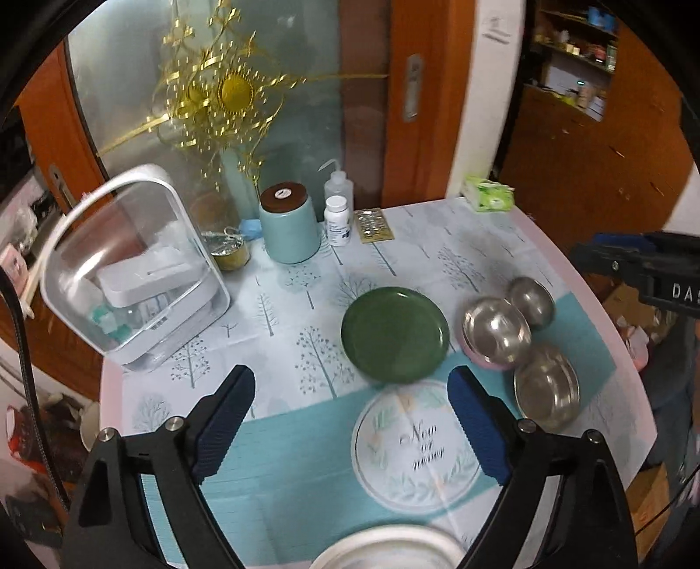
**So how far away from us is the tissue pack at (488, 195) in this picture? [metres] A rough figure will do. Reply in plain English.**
Along the camera's viewing axis, the tissue pack at (488, 195) is 0.62 metres out.

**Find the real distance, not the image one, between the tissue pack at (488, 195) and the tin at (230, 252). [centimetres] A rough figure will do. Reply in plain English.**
A string stretched from the tissue pack at (488, 195) to the tin at (230, 252) would measure 65 centimetres.

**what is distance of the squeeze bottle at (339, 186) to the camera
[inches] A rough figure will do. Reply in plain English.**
Looking through the camera, the squeeze bottle at (339, 186) is about 20 inches away.

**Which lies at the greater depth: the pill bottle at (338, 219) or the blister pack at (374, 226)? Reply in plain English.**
Of the pill bottle at (338, 219) and the blister pack at (374, 226), the camera is farther from the blister pack.

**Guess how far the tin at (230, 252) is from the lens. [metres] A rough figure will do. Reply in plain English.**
The tin at (230, 252) sits 0.49 metres from the camera.

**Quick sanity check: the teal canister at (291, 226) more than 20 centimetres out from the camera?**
Yep.

